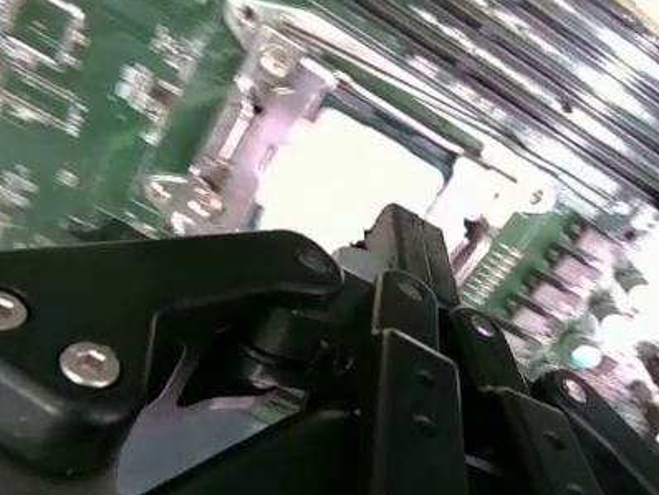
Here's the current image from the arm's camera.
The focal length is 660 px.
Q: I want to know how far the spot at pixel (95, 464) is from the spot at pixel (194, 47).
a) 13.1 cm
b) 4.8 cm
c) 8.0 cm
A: a) 13.1 cm
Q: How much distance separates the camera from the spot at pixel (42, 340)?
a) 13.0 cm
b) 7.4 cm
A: b) 7.4 cm
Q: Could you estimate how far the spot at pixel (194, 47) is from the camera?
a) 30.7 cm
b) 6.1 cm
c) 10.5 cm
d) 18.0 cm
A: d) 18.0 cm
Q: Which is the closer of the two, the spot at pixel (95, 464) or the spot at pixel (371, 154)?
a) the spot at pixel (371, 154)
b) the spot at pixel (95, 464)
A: b) the spot at pixel (95, 464)
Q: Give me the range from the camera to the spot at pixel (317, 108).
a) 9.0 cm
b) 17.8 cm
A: b) 17.8 cm
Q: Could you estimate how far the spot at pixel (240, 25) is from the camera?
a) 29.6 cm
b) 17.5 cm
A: b) 17.5 cm
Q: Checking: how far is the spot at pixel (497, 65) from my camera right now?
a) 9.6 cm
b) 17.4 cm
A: b) 17.4 cm
